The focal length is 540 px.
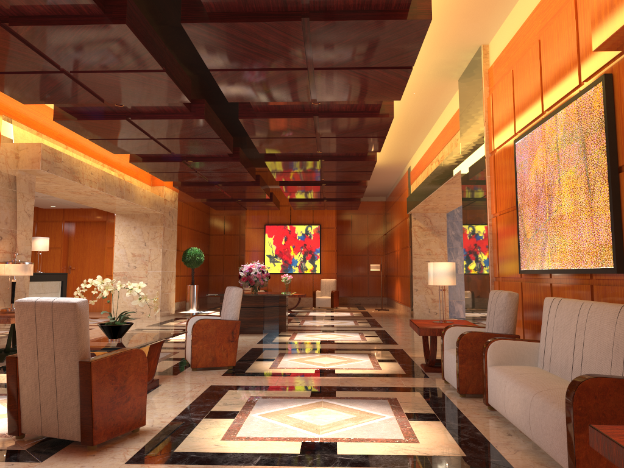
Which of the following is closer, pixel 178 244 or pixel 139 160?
pixel 139 160

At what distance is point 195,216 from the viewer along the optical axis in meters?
19.2

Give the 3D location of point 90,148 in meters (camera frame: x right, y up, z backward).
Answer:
(-4.48, 1.29, -10.91)

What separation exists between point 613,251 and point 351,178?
853 cm

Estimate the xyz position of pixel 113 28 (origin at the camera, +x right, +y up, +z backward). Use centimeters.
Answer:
(-176, 163, -478)

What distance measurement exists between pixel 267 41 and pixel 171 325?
8483 mm

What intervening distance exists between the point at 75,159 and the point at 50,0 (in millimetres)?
5534

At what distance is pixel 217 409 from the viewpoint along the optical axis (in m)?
4.49

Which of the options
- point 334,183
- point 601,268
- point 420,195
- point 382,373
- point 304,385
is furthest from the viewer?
point 334,183

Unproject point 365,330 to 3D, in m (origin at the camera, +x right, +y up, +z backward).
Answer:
(1.08, -2.38, -10.86)

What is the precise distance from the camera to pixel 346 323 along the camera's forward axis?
12332mm

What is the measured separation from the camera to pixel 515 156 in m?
5.86

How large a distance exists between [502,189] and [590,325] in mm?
3115

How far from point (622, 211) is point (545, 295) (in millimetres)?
1614

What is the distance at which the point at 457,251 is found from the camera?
14.2 metres

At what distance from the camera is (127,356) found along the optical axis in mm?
3713

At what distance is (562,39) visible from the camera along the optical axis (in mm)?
4791

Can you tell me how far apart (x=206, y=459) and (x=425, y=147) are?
9.95 m

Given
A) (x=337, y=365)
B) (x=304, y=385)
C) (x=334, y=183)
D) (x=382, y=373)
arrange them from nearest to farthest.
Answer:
1. (x=304, y=385)
2. (x=382, y=373)
3. (x=337, y=365)
4. (x=334, y=183)

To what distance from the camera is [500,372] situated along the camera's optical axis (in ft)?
13.7

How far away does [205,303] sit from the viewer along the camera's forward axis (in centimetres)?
2065

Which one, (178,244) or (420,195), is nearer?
(420,195)

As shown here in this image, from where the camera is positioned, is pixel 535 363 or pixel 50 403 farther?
pixel 535 363
